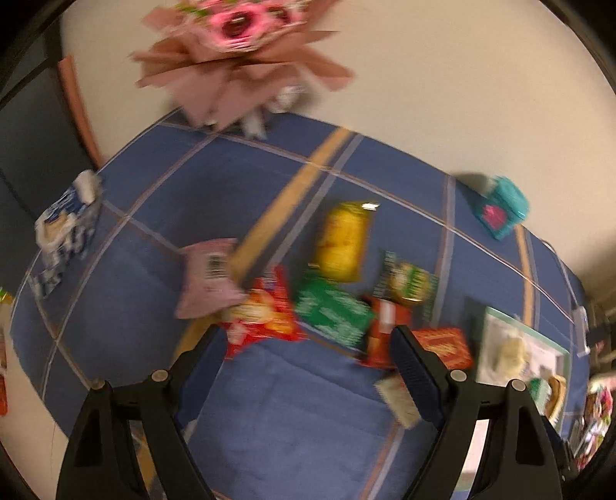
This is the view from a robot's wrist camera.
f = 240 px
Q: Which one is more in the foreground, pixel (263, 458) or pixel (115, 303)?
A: pixel (263, 458)
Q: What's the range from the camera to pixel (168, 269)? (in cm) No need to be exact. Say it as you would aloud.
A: twenty-four centimetres
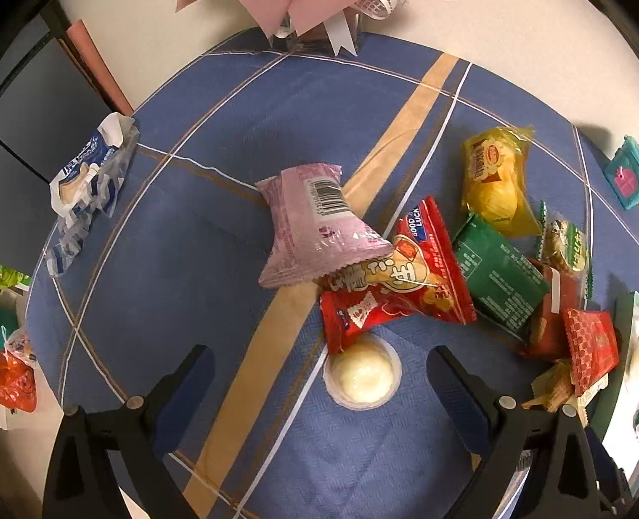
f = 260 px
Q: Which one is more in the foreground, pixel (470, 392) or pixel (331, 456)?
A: pixel (470, 392)
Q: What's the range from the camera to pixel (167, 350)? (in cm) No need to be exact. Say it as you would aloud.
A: sixteen centimetres
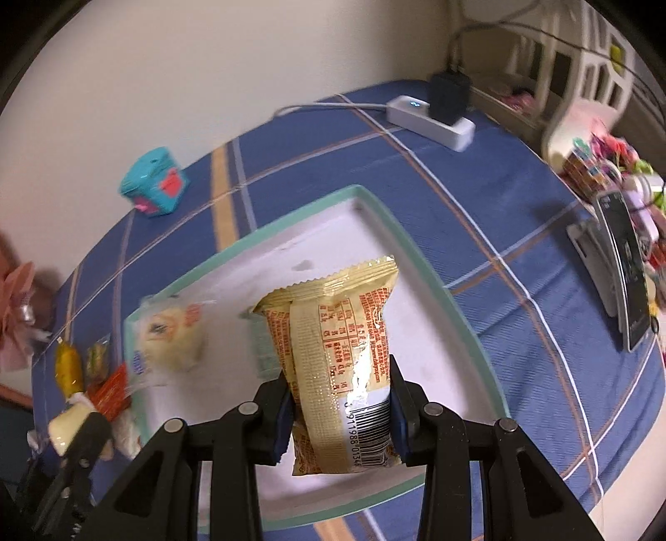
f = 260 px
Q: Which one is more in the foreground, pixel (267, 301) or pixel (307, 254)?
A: pixel (267, 301)
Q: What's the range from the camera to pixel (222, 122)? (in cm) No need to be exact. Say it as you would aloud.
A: thirty-three centimetres
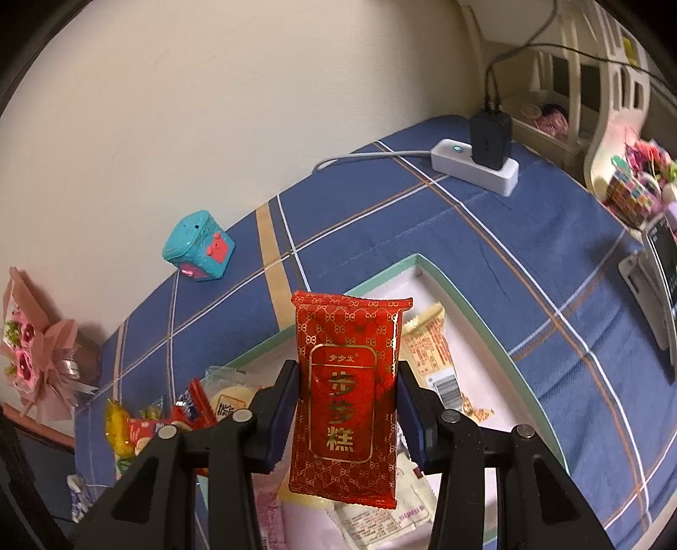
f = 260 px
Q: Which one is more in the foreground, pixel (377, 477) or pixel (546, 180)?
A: pixel (377, 477)
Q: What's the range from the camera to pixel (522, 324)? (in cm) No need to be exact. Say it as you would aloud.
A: eighteen centimetres
